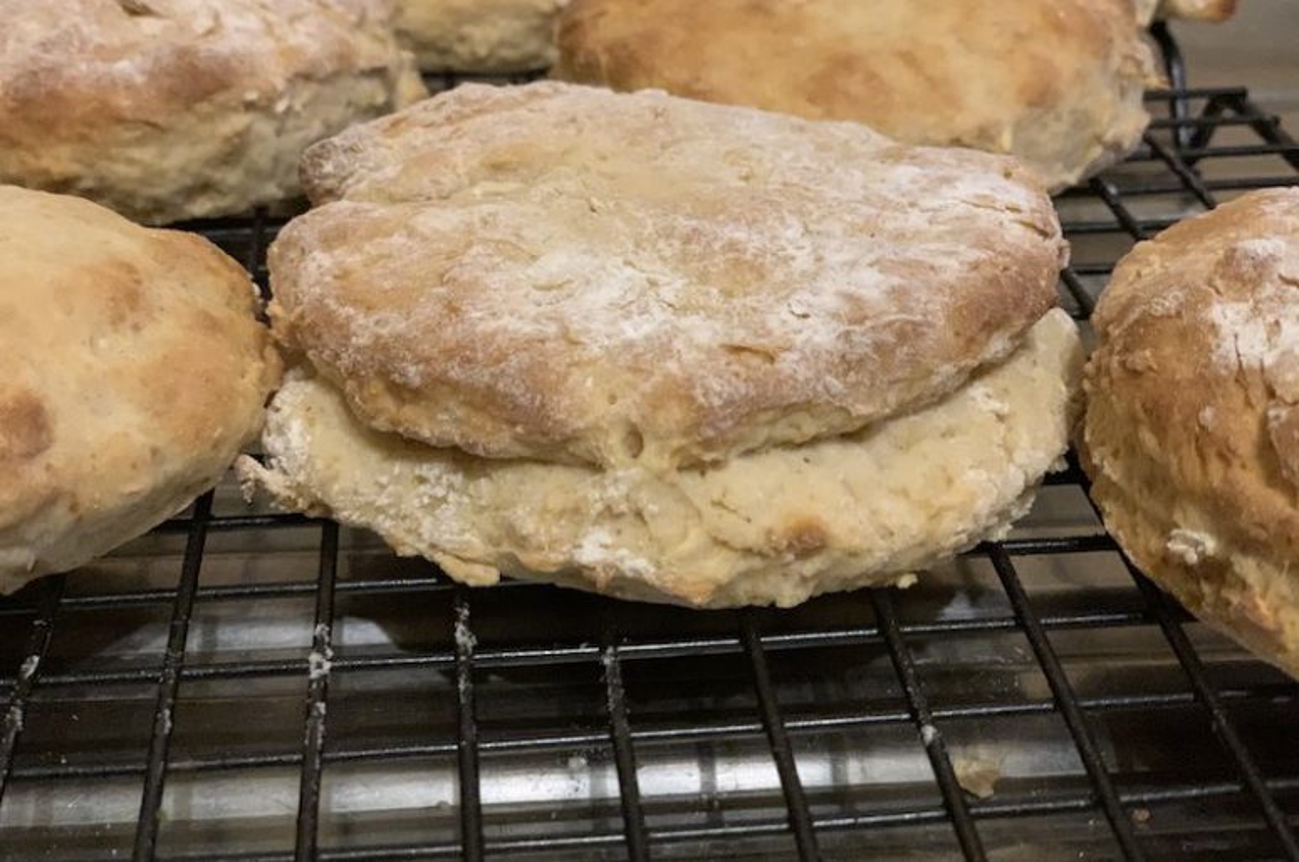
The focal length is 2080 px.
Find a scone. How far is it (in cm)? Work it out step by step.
Position in the image: (663, 346)
Opposite edges: (274, 326), (1079, 366)
Apparent size = √((1079 - 274)² + (366 - 326)²) = 806 px
Physical size ≈ 8.5 cm
Depth = focal length × physical size / apparent size = 2080 × 8.5 / 806 = 21.9 cm
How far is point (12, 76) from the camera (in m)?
0.257
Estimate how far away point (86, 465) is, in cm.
21.0
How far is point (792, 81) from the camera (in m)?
0.275
